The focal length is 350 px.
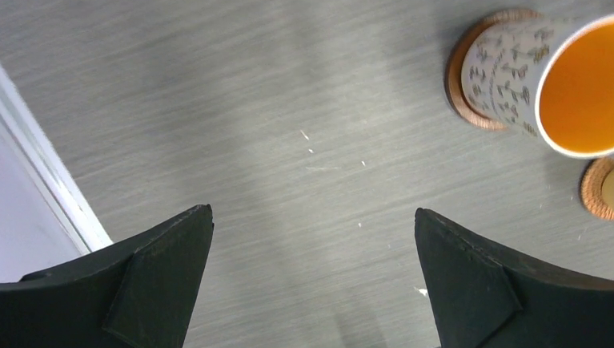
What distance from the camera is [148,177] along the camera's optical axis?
0.36 m

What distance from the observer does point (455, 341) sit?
0.339 feet

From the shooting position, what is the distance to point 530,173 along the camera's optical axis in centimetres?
36.4

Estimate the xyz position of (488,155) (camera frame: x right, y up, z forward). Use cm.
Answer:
(19.1, 1.9, 35.6)

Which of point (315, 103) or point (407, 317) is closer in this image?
point (315, 103)

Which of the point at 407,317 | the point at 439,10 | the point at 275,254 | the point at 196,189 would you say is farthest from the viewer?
the point at 407,317

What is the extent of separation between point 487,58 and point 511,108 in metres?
0.06

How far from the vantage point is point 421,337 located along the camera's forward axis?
1.486 feet

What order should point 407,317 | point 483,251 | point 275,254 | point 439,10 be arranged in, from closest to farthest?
1. point 483,251
2. point 439,10
3. point 275,254
4. point 407,317

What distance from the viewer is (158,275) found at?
0.10m

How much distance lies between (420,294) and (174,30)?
398mm

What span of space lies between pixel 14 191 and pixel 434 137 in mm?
444

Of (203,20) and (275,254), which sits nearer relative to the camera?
(203,20)

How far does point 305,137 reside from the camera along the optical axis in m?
0.35

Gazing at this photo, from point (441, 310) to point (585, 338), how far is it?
0.06 metres

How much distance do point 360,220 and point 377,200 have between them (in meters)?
0.03

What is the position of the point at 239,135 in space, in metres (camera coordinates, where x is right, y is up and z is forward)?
(-0.067, 0.039, 0.347)

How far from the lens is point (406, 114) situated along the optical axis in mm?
339

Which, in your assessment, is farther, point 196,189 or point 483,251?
point 196,189

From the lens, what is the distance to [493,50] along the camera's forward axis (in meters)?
0.26

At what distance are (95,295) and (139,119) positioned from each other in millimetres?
305

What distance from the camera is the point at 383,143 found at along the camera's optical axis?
35.1cm

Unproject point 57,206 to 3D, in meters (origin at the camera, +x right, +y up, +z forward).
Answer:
(-0.269, -0.035, 0.379)
